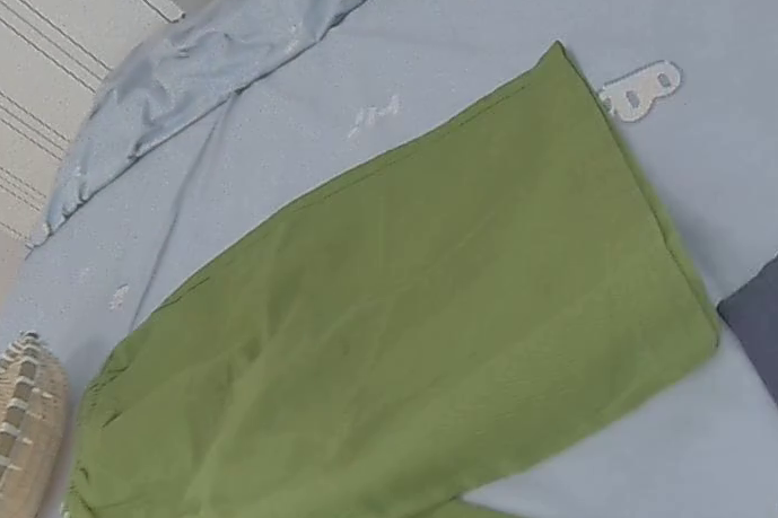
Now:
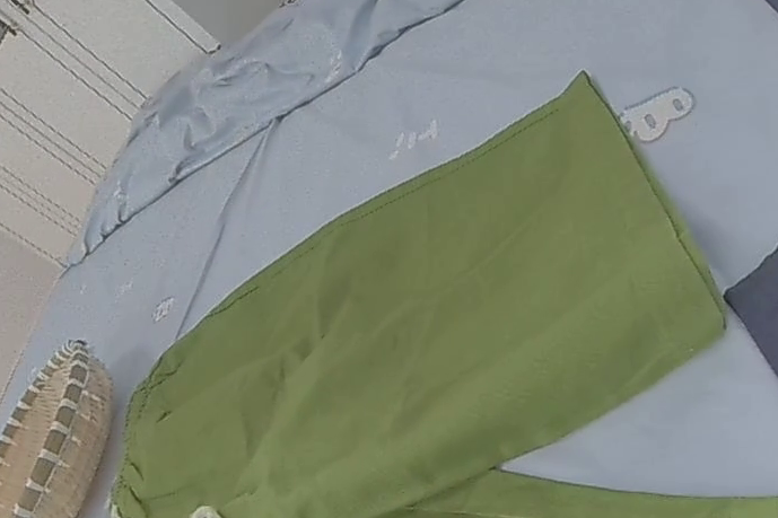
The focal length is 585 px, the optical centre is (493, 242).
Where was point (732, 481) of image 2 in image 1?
out of view
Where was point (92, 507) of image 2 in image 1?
[46, 512]
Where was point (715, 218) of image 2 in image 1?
[707, 215]
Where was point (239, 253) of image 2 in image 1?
[194, 238]
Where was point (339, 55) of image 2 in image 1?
[299, 24]
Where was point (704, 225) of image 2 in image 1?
[693, 223]
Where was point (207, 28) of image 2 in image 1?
out of view
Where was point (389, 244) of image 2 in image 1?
[344, 233]
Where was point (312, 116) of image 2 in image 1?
[272, 89]
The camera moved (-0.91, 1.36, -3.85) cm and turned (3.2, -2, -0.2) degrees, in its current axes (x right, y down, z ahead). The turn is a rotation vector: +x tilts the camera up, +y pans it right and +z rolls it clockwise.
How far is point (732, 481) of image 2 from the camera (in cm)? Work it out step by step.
Same point in image 1: out of view, so can't triangulate
Depth by eye ≈ 20.7 cm
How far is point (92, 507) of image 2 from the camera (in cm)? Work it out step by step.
Same point in image 1: (46, 512)
Lens distortion: too large to triangulate
Depth by eye ≈ 49.0 cm
